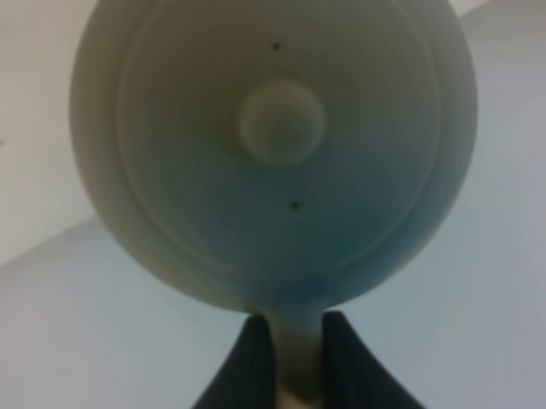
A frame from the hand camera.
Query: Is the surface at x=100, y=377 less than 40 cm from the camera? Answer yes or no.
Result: No
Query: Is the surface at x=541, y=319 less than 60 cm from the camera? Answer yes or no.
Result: Yes
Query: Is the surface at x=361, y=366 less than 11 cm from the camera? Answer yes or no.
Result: Yes
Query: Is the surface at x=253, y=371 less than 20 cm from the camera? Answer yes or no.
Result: Yes
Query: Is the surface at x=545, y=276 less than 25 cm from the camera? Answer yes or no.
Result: No
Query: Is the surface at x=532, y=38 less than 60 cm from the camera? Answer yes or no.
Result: Yes
